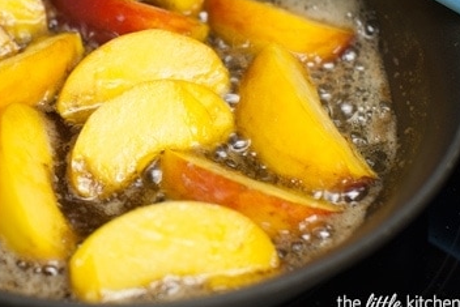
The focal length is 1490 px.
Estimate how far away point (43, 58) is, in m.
0.530
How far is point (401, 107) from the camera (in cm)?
53.2
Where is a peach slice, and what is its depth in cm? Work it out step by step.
Position in the image: (171, 251)
Edges: (69, 264), (271, 241)
Apparent span = √((271 − 69)² + (264 − 241)²) = 203 px
Physical span ≈ 6.2 cm
Distance from the camera = focal length × physical span ÷ apparent span = 1490 × 6.2 ÷ 203 = 45.5 cm
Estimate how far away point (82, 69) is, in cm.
53.1
